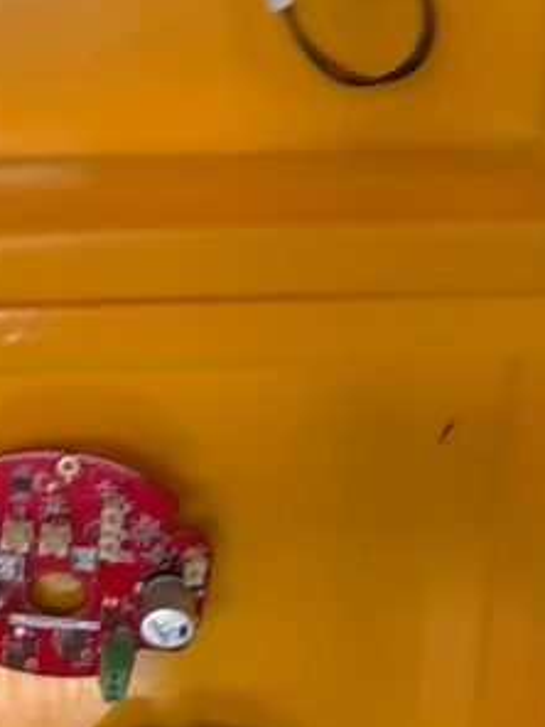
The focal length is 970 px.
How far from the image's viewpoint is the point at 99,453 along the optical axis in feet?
0.94

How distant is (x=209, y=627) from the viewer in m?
0.32

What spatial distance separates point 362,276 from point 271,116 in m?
0.07

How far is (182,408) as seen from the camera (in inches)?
11.22

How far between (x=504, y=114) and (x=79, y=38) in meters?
0.11

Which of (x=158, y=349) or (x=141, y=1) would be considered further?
(x=141, y=1)

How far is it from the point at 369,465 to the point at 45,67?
0.15m

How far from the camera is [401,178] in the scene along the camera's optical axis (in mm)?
247

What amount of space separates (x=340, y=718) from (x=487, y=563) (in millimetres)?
76

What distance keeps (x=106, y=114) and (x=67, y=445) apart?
98 mm

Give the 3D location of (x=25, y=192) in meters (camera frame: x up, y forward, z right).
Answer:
(0.042, 0.234, -0.061)

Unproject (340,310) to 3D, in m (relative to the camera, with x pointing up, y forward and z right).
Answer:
(0.011, 0.211, 0.014)

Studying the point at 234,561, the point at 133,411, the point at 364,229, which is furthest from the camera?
the point at 234,561

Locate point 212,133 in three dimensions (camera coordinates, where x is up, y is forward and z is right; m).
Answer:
(0.061, 0.257, -0.016)

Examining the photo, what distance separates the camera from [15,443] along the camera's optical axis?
283mm

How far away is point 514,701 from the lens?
304 millimetres

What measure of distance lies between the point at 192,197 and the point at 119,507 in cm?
9.7

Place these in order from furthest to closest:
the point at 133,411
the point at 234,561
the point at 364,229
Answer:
the point at 234,561
the point at 133,411
the point at 364,229

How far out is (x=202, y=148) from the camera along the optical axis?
258 millimetres

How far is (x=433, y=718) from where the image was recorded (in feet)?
1.10

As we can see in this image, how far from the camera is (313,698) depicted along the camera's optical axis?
329 millimetres

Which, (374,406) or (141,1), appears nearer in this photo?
(141,1)

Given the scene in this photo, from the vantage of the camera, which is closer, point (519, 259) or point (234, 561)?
point (519, 259)
